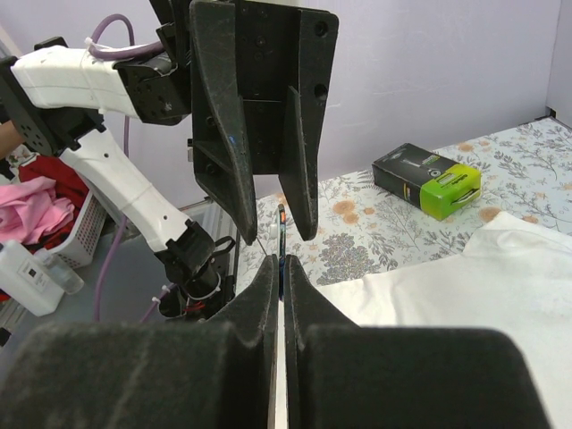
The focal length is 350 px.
Prompt: Depth of the spot at column 390, row 123 minus depth of the spot at column 403, row 180?
1: 109 mm
2: 220 mm
3: 155 mm
Response: 3

Prompt: Distance, the spot at column 390, row 123 to the spot at column 534, row 130?
1: 296 mm
2: 479 mm
Response: 1

Prompt: What depth would a depth sensor at the camera report for the spot at column 176, row 155?
1: 830 mm
2: 533 mm
3: 1293 mm
Response: 1

